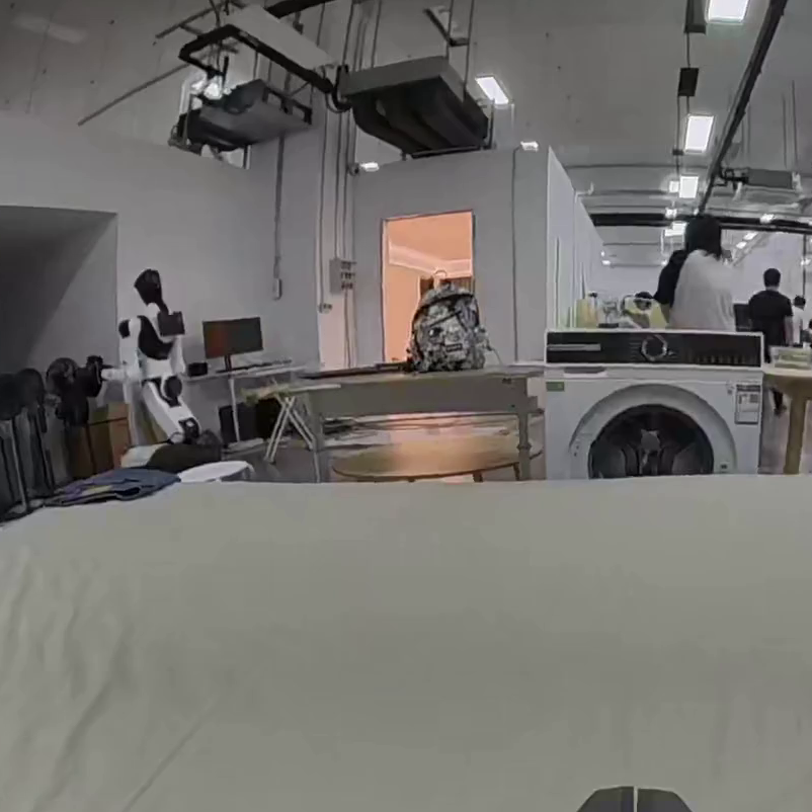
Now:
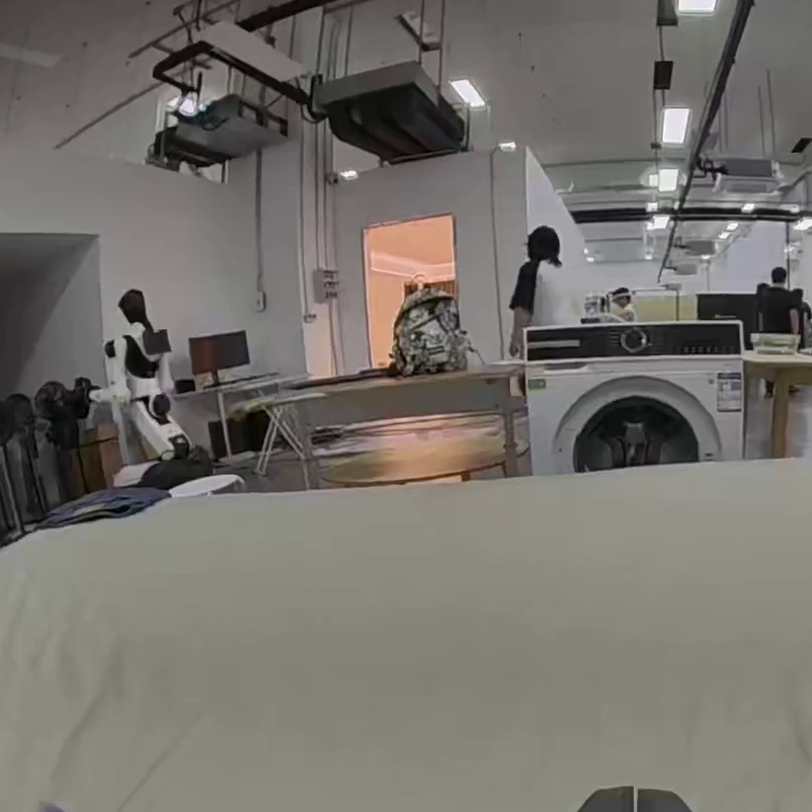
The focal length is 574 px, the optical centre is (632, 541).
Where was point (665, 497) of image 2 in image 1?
[686, 509]
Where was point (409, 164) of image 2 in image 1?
[431, 158]
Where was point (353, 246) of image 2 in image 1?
[372, 238]
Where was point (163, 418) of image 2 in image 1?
[174, 400]
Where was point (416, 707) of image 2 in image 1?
[438, 715]
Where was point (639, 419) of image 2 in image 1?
[655, 427]
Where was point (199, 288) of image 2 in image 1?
[216, 271]
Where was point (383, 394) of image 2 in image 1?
[397, 388]
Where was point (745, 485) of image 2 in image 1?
[767, 500]
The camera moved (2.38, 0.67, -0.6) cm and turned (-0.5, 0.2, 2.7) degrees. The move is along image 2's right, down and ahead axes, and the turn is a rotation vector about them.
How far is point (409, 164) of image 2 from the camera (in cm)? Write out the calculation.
In image 1: (431, 158)
Lens distortion: too large to triangulate
Depth by eye ≈ 534.1 cm
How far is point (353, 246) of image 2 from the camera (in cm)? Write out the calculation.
In image 1: (372, 238)
Lens distortion: too large to triangulate
Depth by eye ≈ 563.3 cm
